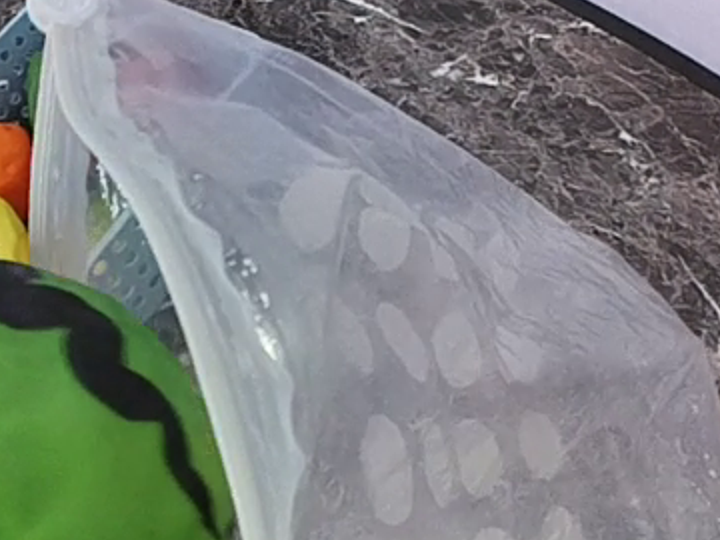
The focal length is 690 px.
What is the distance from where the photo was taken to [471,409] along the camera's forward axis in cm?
25.5

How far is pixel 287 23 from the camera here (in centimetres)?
47.2

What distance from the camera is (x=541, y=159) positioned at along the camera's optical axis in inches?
15.30

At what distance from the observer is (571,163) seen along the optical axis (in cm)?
38.4

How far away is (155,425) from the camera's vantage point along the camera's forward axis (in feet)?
0.267

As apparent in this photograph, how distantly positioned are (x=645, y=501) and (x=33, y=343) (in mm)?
275

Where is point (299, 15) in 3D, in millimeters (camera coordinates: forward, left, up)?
(474, 41, 185)

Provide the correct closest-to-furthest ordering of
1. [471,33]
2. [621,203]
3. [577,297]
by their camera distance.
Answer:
1. [577,297]
2. [621,203]
3. [471,33]

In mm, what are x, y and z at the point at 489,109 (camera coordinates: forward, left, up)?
(409, -80, 98)

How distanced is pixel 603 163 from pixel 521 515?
0.214 metres

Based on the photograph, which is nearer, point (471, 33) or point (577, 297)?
point (577, 297)

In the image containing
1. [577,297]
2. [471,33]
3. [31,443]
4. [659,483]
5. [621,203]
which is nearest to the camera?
[31,443]

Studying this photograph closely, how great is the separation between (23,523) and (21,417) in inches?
0.48

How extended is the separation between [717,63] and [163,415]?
17.29 inches

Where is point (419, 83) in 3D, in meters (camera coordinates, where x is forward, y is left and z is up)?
(0.427, -0.039, 0.119)

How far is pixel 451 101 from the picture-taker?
417 mm

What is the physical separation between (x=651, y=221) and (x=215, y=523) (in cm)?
33.6

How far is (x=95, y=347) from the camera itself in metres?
0.083

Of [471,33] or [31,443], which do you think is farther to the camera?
[471,33]

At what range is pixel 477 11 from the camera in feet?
1.468

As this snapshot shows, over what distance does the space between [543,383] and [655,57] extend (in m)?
0.254

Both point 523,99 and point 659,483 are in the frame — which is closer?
point 659,483

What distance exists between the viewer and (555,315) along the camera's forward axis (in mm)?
303
